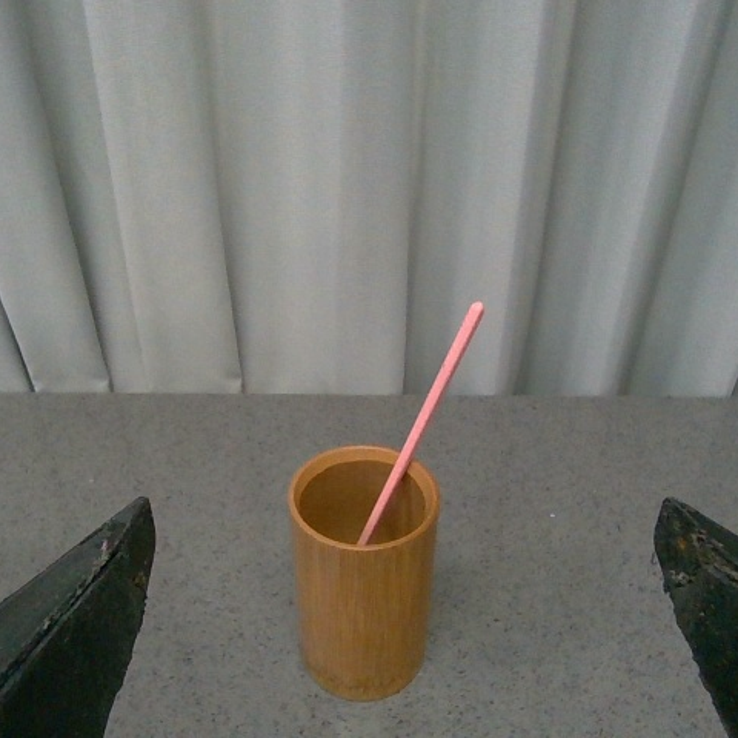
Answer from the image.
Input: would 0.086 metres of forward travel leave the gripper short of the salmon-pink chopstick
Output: yes
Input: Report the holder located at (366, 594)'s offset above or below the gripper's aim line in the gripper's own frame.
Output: 0.179 metres down in the wrist view.
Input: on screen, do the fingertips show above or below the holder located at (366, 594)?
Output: The fingertips appear above the holder located at (366, 594) in the camera image.
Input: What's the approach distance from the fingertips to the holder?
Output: That'd be 0.136 metres.
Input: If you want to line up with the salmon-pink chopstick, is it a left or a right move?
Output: Right for the salmon-pink chopstick.
